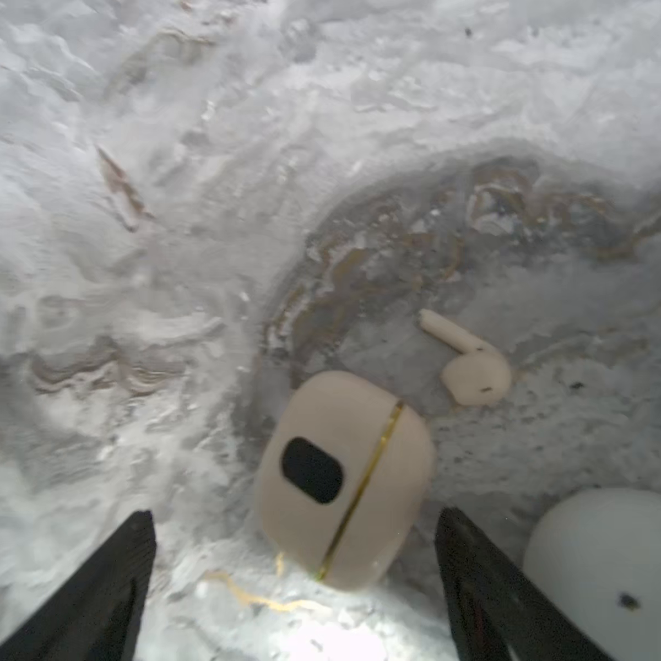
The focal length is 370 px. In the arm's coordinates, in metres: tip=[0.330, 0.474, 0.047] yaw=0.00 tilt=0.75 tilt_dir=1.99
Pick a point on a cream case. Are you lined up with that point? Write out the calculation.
Cream case: pixel (341, 481)
Where the gripper would land if lowered straight down: (305, 520)
Offset right in the picture ≈ 0.011 m
Offset up in the picture ≈ 0.011 m
Picture right, in the arm's axes = (cos(yaw), sin(yaw)) = (cos(0.00), sin(0.00)) = (1.000, 0.000)
Picture up, in the arm's axes = (-sin(yaw), cos(yaw)) = (0.000, 1.000)
Move = offset right × picture right + offset up × picture up = 0.011 × (1.000, 0.000) + 0.011 × (0.000, 1.000) = (0.011, 0.011) m
Target = tip + move = (0.330, 0.474) + (0.011, 0.011) = (0.341, 0.485) m
Distance to move = √(0.011² + 0.011²) = 0.016 m
Lined up (within 0.02 m)? 0.016 < 0.02, so yes
